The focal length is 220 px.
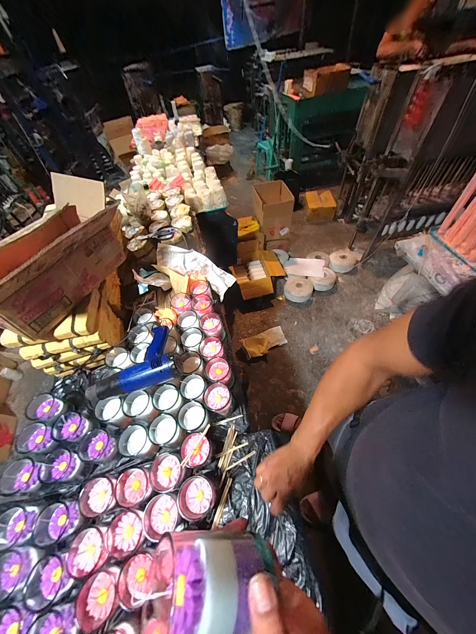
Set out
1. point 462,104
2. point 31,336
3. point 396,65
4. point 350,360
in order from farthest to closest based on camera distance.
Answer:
point 396,65
point 462,104
point 31,336
point 350,360

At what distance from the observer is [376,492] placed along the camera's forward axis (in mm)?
283

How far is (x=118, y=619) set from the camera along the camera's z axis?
0.383 m

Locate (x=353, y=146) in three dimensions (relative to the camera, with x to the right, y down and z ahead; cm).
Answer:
(93.2, -138.2, 177.6)

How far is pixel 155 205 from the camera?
102.3 centimetres

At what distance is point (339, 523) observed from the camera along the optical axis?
0.546m

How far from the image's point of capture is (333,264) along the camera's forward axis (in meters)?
1.763

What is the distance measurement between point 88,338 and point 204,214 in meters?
0.929

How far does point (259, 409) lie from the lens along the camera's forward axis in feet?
4.225

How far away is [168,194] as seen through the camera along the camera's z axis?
1.048 meters

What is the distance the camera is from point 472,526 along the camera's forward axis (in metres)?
0.188

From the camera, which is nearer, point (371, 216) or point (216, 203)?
point (216, 203)

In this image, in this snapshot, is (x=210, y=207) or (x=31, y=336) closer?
(x=31, y=336)

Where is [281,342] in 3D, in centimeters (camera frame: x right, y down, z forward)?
(29.9, 17.6, 150.3)

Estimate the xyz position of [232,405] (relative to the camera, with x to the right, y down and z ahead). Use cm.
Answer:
(-1.6, 24.7, 61.2)

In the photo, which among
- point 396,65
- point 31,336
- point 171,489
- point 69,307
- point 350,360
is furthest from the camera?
point 396,65

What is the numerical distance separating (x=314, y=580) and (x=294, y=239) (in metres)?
2.124

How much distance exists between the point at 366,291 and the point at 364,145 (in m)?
1.192

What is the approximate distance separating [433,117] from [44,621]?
7.417ft

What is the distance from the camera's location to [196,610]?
0.539 ft

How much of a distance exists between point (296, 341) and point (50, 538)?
1.349 m

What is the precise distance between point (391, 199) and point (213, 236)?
1.332m

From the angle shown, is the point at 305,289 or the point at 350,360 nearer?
the point at 350,360
